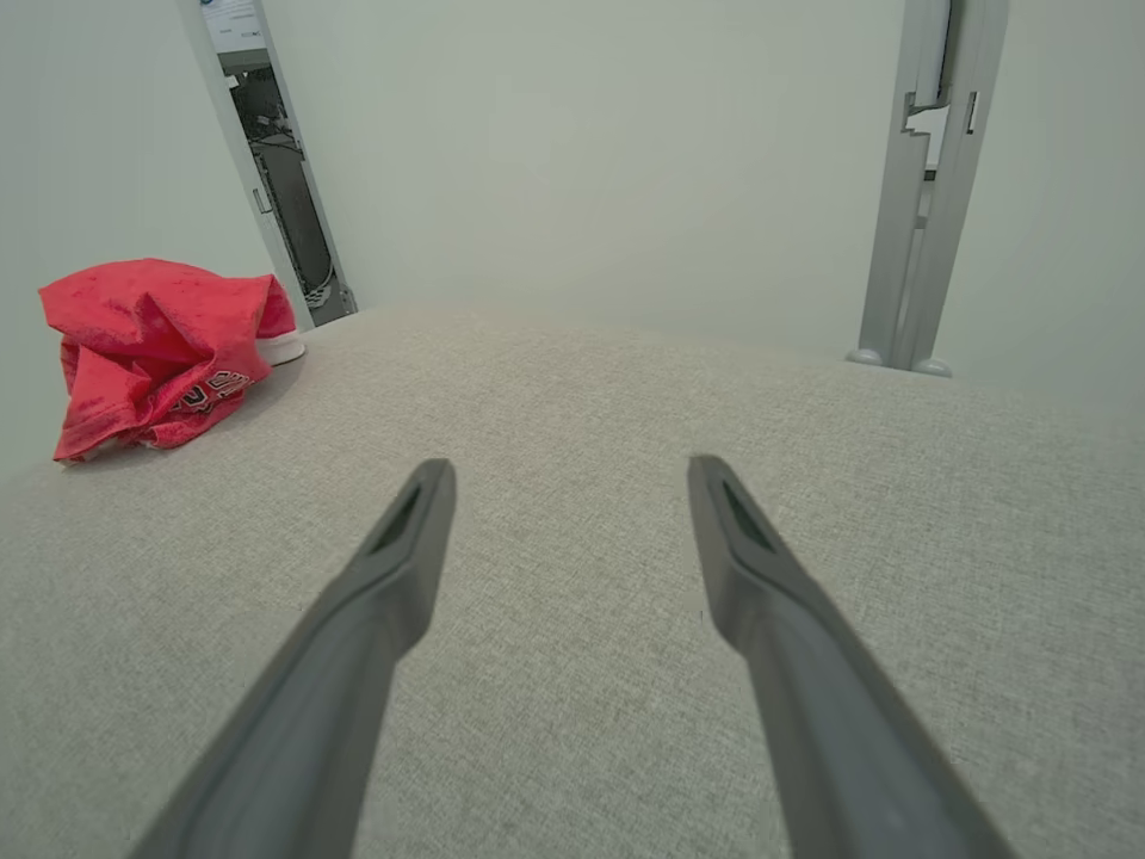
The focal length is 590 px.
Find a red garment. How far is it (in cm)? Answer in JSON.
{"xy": [165, 326], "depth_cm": 41.0}
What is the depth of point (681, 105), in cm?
67.1
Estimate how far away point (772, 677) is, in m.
0.07
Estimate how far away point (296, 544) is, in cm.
30.2
